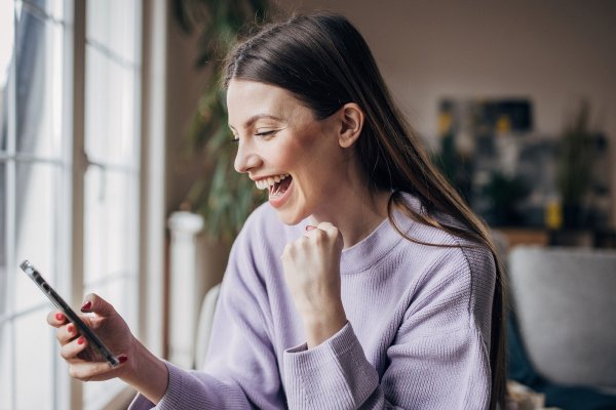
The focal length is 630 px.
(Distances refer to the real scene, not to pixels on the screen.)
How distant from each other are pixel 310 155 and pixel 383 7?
443 centimetres

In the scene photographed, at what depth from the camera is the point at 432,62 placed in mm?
5238

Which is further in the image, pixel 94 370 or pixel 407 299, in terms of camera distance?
pixel 407 299

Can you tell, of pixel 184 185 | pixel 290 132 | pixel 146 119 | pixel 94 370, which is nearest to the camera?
pixel 94 370

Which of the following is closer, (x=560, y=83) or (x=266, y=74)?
(x=266, y=74)

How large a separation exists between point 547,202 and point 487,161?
598 mm

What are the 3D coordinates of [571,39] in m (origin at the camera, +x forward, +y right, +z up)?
(5.27, 2.20, 1.39)

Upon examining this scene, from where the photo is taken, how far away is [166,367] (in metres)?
1.04

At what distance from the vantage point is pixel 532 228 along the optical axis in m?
5.00

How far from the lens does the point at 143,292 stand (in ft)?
9.46

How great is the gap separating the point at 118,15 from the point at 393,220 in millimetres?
1917

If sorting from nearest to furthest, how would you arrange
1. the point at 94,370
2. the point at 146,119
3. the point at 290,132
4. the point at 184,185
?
the point at 94,370 < the point at 290,132 < the point at 146,119 < the point at 184,185

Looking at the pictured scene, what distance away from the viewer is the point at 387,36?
17.0 feet

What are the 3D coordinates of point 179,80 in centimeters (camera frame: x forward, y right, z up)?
(365, -75, 72)

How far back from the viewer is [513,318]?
2111 mm

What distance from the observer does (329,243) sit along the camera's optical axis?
0.99 m

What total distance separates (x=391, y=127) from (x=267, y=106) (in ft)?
0.78

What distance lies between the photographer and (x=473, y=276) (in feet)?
3.45

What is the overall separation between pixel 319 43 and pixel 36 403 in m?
1.42

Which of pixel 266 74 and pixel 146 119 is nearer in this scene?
pixel 266 74

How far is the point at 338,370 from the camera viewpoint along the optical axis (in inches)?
37.3

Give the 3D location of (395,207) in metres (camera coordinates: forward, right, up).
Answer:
(1.17, 0.16, 0.00)

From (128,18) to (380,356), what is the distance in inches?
85.0
